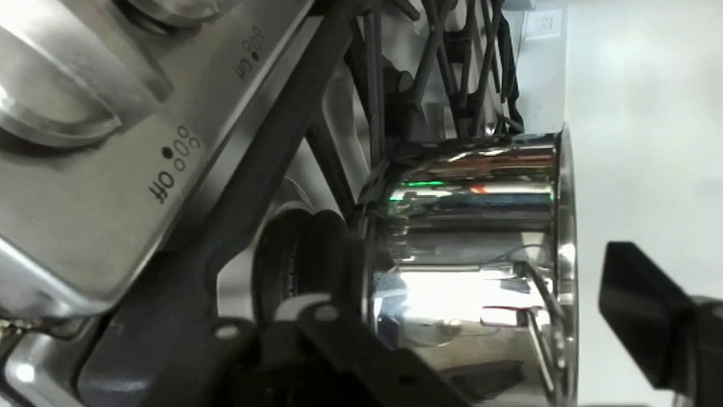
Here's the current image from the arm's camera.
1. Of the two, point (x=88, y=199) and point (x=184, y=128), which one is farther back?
point (x=184, y=128)
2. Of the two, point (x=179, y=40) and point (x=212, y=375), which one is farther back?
point (x=179, y=40)
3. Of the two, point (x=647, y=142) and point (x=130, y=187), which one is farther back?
point (x=647, y=142)
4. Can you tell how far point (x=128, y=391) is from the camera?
17.9 cm
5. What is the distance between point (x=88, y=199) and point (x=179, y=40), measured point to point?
7.4 cm
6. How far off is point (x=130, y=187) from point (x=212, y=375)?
10.5 cm
